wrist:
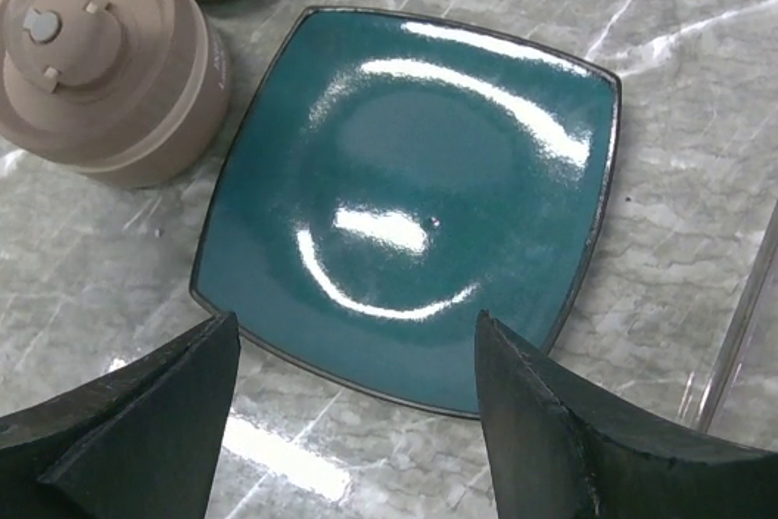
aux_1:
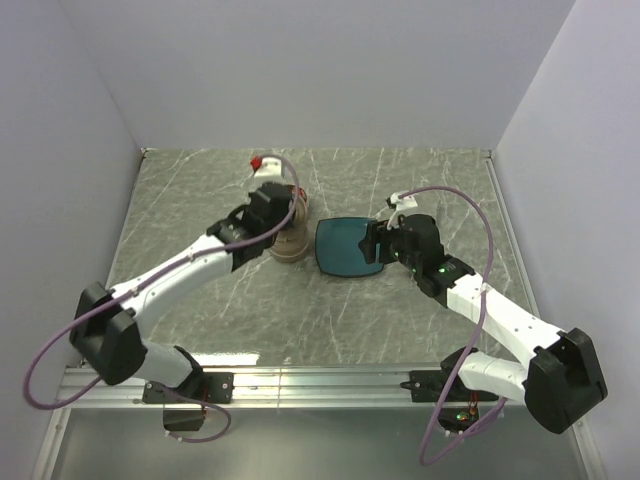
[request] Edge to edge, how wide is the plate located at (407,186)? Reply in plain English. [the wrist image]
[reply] Maybe 18.7 centimetres.
